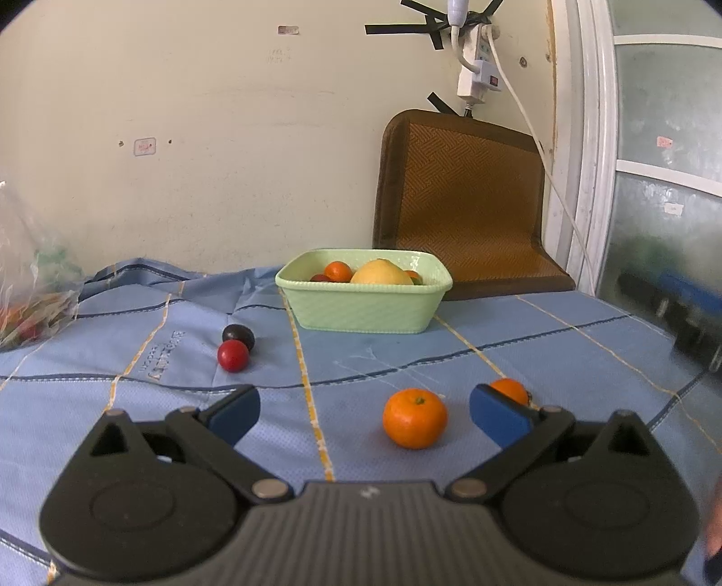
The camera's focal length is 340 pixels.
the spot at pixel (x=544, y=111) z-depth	543mm
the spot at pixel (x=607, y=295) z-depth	549mm
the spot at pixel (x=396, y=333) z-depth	325mm
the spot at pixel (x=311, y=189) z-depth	458mm
